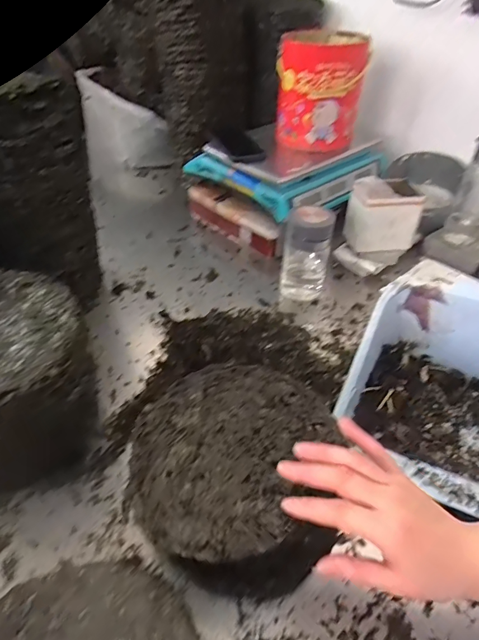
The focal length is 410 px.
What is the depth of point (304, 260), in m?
0.70
